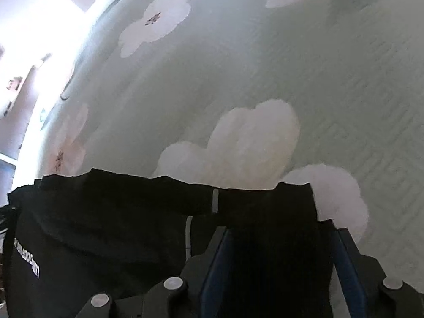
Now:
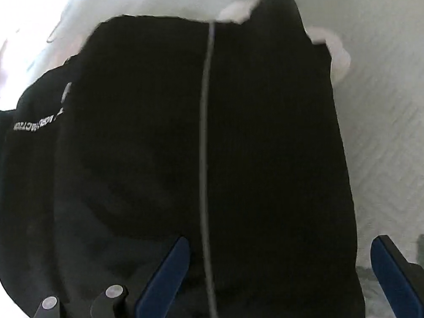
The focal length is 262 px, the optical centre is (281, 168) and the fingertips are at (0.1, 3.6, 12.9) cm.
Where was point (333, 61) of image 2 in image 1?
[345, 222]
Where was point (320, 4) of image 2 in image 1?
[337, 119]
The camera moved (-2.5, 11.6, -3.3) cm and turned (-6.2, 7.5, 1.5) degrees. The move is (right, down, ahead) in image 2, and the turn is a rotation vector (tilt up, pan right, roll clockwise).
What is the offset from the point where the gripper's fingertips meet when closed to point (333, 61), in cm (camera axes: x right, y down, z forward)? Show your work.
In image 1: (345, 222)
Lens distortion: too large to triangulate
Depth ≈ 22.6 cm
Right of the camera ≈ 4.8 cm
Down from the camera ≈ -10.0 cm
From the fingertips = (right, down, depth) - fingertips = (4.8, -10.0, 22.6) - (0.1, 3.6, 12.9) = (4.7, -13.6, 9.7) cm
Between the fingers? no
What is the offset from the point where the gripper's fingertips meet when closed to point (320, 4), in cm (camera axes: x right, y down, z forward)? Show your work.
In image 1: (337, 119)
Lens distortion: too large to triangulate
Depth ≈ 24.5 cm
Right of the camera ≈ 4.2 cm
Down from the camera ≈ -18.1 cm
From the fingertips = (right, down, depth) - fingertips = (4.2, -18.1, 24.5) - (0.1, 3.6, 12.9) = (4.1, -21.7, 11.6) cm
Between the fingers? no
